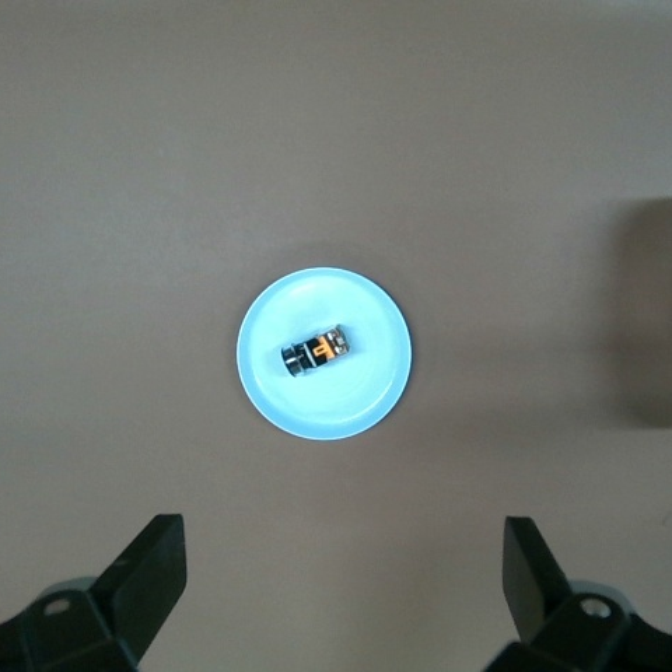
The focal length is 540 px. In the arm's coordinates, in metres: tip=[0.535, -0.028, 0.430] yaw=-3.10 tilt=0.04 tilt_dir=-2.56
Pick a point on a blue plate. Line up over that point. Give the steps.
Blue plate: pixel (338, 399)
Spot straight below the gripper: (357, 371)
Gap right in the image ≈ -0.022 m
Gap up in the image ≈ -0.031 m
Image right, in the arm's axes = (cos(yaw), sin(yaw)) = (cos(-3.10), sin(-3.10)) = (-0.999, -0.042)
Image up, in the arm's axes = (-sin(yaw), cos(yaw)) = (0.042, -0.999)
Move = gap right × image right + gap up × image up = -0.022 × (-0.999, -0.042) + (-0.031) × (0.042, -0.999) = (0.021, 0.032) m
Target = tip + move = (0.535, -0.028) + (0.021, 0.032) = (0.556, 0.004) m
Distance to move = √(0.021² + 0.032²) = 0.038 m
Lined up to begin with (within 0.02 m)? 0.038 ≥ 0.02, so no
